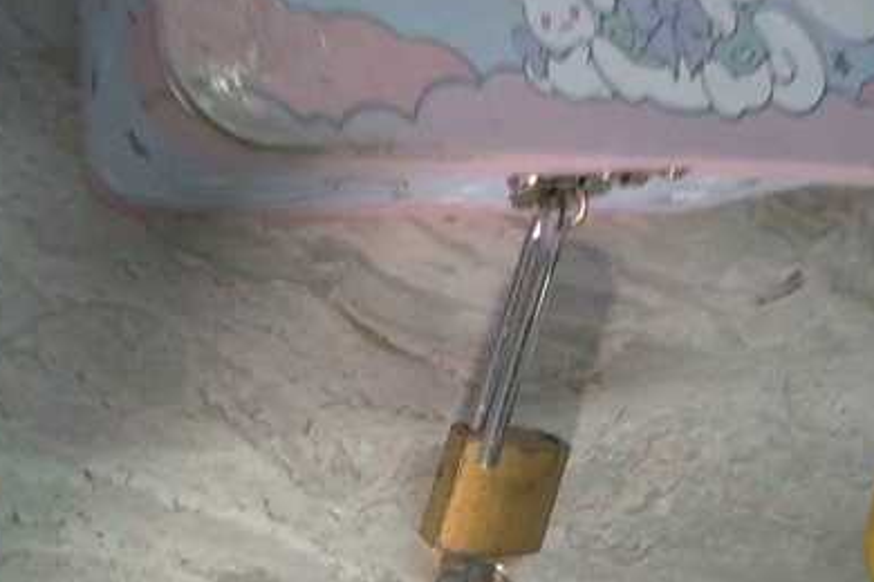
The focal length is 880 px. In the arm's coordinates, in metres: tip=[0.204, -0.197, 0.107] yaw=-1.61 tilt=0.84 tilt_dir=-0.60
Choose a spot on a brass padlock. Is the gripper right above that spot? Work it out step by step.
Brass padlock: at (489, 513)
Going straight down, the gripper lands at: (177, 465)
Gap right in the image ≈ 0.063 m
Gap up in the image ≈ -0.011 m
Image right, in the arm's axes = (cos(yaw), sin(yaw)) = (cos(-1.61), sin(-1.61)) = (-0.039, -0.999)
Image up, in the arm's axes = (-sin(yaw), cos(yaw)) = (0.999, -0.039)
Move = gap right · image right + gap up · image up = 0.063 · (-0.039, -0.999) + (-0.011) · (0.999, -0.039) = (-0.013, -0.063) m
New position = tip + move = (0.204, -0.197) + (-0.013, -0.063) = (0.191, -0.260) m
Distance to move = √((-0.013)² + (-0.063)²) = 0.064 m
Lined up (within 0.02 m)? 0.064 ≥ 0.02, so no
